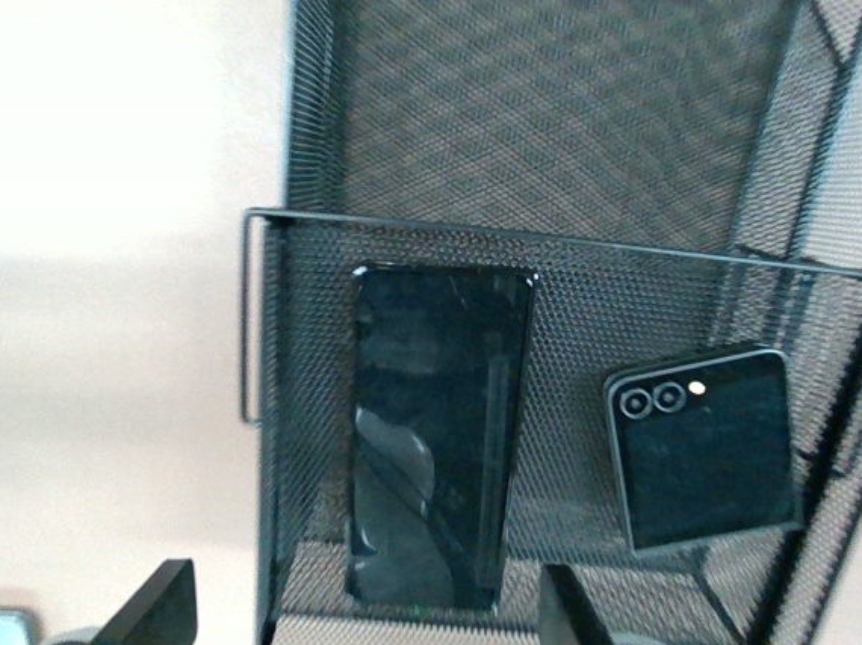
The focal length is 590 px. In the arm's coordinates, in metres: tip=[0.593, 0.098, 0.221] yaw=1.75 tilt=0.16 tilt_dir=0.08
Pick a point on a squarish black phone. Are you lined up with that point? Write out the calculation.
Squarish black phone: pixel (710, 447)
Going straight down, the gripper lands at: (387, 444)
Gap right in the image ~ 0.133 m
Gap up in the image ~ 0.003 m
Image right, in the arm's axes = (cos(yaw), sin(yaw)) = (cos(1.75), sin(1.75)) = (-0.178, 0.984)
Image up, in the arm's axes = (-sin(yaw), cos(yaw)) = (-0.984, -0.178)
Move = gap right * image right + gap up * image up = 0.133 * (-0.178, 0.984) + 0.003 * (-0.984, -0.178) = (-0.027, 0.130) m
Goal = tip + move = (0.593, 0.098) + (-0.027, 0.130) = (0.566, 0.228) m
Length of the move = sqrt((-0.027)**2 + 0.130**2) = 0.133 m
Lined up (within 0.02 m)? 0.133 >= 0.02, so no
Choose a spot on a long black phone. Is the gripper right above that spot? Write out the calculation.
Long black phone: pixel (437, 438)
Going straight down, the gripper lands at: (387, 444)
Gap right in the image ~ 0.021 m
Gap up in the image ~ 0.003 m
Image right, in the arm's axes = (cos(yaw), sin(yaw)) = (cos(1.75), sin(1.75)) = (-0.178, 0.984)
Image up, in the arm's axes = (-sin(yaw), cos(yaw)) = (-0.984, -0.178)
Move = gap right * image right + gap up * image up = 0.021 * (-0.178, 0.984) + 0.003 * (-0.984, -0.178) = (-0.007, 0.020) m
Goal = tip + move = (0.593, 0.098) + (-0.007, 0.020) = (0.586, 0.118) m
Length of the move = sqrt((-0.007)**2 + 0.020**2) = 0.021 m
Lined up (within 0.02 m)? 0.021 >= 0.02, so no
